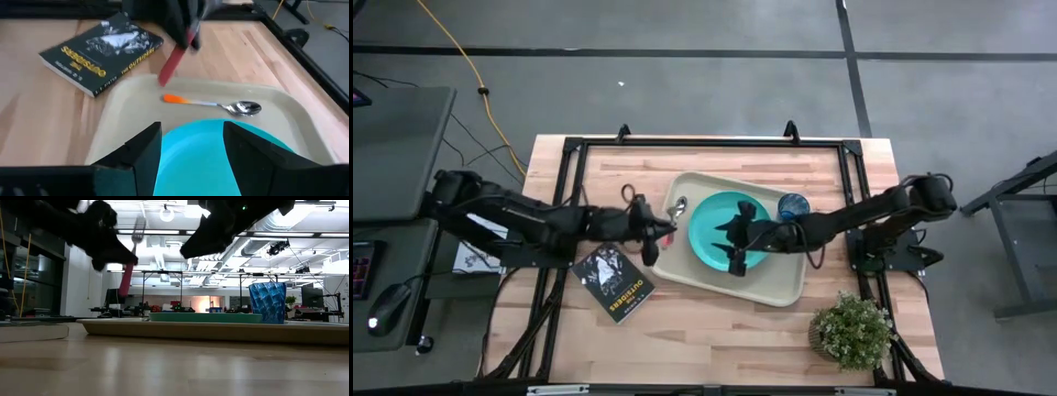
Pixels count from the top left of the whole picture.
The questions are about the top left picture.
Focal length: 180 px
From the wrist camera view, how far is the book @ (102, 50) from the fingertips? About 32.1 cm
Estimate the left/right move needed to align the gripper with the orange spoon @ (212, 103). 5.1 cm to the right
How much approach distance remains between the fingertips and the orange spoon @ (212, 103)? About 20.2 cm
